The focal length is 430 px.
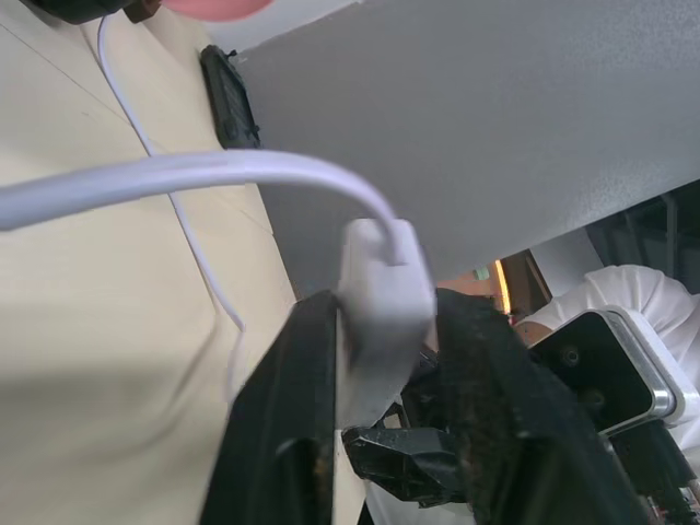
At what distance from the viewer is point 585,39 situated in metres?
0.804

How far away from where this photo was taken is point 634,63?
2.653 ft

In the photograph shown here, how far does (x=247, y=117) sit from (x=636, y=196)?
74.7cm

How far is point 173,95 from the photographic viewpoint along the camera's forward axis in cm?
45.3

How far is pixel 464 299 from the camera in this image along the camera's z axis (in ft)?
0.279

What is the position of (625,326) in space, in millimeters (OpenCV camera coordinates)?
(112, 24, 172)

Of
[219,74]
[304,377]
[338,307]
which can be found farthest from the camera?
[219,74]

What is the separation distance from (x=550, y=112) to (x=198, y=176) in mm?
907

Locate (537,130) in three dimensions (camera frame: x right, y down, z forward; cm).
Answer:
(36.4, -26.3, 82.3)

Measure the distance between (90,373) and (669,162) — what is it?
3.318 feet

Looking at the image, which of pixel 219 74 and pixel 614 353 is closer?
pixel 614 353

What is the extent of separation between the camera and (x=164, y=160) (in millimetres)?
60

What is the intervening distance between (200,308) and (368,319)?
0.865 ft

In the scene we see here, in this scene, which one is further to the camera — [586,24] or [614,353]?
[586,24]

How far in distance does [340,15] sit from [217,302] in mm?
709

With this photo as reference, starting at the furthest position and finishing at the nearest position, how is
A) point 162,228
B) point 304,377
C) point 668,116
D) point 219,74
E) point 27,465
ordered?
point 668,116 > point 219,74 > point 162,228 > point 27,465 > point 304,377

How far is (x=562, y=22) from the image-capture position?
0.802 meters

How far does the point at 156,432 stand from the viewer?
0.215 m

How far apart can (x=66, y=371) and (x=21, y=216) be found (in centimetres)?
14.7

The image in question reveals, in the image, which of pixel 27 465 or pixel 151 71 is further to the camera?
pixel 151 71

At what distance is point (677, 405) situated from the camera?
6.12 inches

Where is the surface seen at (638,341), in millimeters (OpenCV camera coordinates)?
(115, 30, 169)

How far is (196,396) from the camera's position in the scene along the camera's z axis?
267 mm
